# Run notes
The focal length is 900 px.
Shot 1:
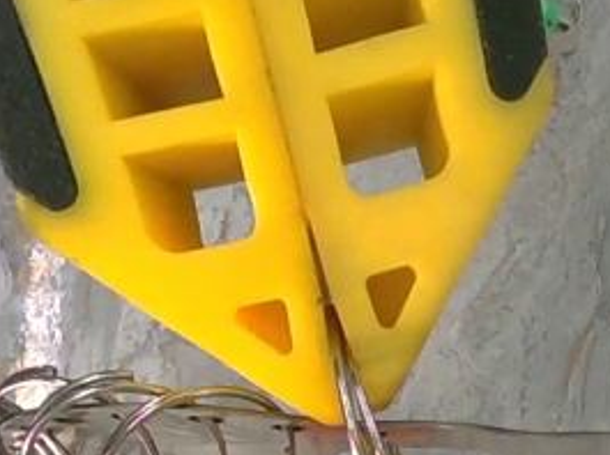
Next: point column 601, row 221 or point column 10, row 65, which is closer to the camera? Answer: point column 10, row 65
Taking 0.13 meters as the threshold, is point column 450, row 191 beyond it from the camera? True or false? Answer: False.
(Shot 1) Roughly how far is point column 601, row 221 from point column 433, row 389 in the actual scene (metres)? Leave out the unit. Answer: 0.080
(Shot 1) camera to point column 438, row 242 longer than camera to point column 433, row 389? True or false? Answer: False.
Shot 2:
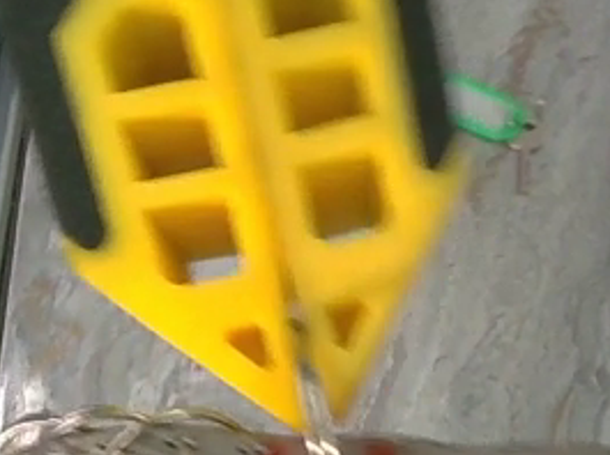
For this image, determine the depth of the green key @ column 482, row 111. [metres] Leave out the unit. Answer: 0.352
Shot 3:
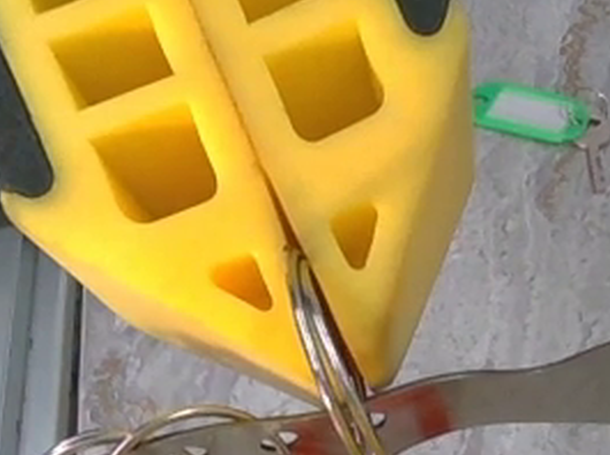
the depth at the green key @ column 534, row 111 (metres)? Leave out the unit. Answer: 0.332
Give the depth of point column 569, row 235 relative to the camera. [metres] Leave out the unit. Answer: 0.299
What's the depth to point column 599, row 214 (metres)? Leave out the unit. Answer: 0.301
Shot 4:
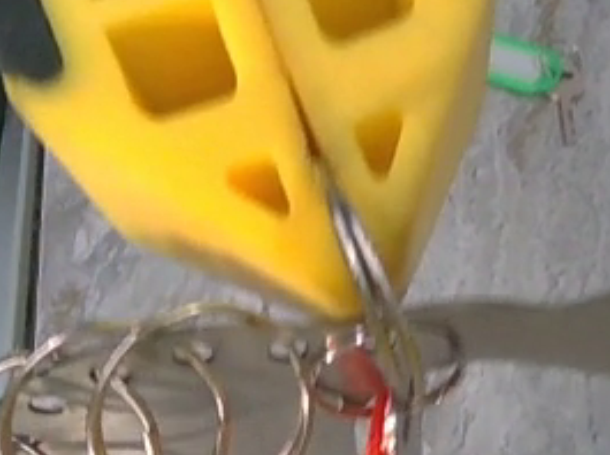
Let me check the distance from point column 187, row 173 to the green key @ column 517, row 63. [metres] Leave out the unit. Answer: 0.264
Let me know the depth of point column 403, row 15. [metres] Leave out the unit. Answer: 0.091
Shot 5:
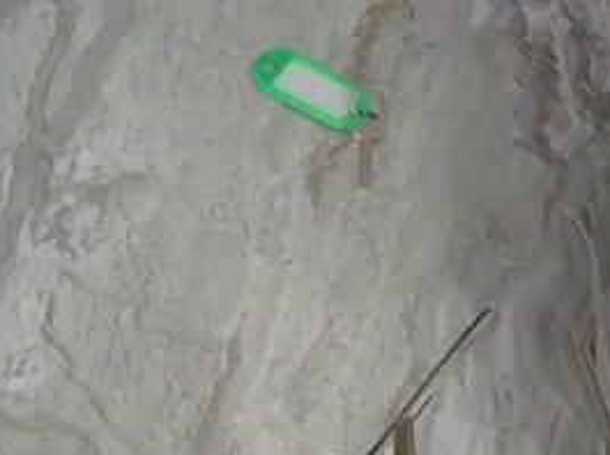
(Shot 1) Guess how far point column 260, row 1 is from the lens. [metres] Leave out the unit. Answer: 0.079
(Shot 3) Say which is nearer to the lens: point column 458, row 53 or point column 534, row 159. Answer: point column 458, row 53
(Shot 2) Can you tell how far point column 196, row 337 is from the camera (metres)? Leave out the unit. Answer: 0.112
